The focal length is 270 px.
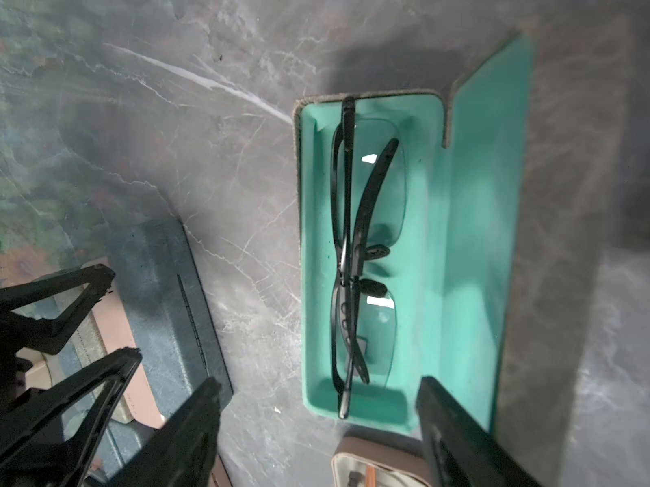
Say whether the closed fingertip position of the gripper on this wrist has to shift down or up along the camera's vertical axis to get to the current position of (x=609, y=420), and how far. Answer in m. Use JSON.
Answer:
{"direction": "down", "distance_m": 0.025}

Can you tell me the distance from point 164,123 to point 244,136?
0.262 ft

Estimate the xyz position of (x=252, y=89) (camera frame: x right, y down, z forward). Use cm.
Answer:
(-4.5, -8.9, 16.5)

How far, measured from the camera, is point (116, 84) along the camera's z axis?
0.22 m

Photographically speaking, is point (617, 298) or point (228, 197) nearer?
point (617, 298)

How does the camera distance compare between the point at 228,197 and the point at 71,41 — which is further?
the point at 71,41

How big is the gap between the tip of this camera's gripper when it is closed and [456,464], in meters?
0.05

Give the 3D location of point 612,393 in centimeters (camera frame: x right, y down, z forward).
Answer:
(12.5, 6.1, 12.9)

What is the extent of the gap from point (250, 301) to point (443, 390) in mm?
153

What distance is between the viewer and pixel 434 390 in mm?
90

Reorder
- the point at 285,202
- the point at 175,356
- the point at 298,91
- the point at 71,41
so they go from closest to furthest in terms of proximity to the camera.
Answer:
the point at 298,91
the point at 285,202
the point at 175,356
the point at 71,41

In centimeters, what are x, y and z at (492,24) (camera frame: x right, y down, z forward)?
(6.8, -8.3, 11.4)

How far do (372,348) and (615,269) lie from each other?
0.369ft

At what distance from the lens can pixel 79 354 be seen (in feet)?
0.96

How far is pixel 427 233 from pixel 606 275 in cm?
6.9

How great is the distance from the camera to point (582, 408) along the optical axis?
0.442ft

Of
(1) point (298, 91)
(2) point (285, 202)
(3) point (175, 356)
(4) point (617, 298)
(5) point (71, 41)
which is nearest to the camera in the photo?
(4) point (617, 298)

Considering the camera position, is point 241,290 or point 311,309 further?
point 241,290

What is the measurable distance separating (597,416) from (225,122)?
0.25 meters

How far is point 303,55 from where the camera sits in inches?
5.81

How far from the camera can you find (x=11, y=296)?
16.5 centimetres

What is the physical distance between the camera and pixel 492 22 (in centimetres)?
11.4

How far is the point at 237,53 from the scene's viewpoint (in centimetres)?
16.3

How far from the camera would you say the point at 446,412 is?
0.08 m

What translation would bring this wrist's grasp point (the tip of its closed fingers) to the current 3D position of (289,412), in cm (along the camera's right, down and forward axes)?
(-2.4, 7.7, 12.3)

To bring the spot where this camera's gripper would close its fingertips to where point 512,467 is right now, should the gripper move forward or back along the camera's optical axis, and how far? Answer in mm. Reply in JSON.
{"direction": "back", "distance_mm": 33}

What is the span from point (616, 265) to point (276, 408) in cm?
22.4
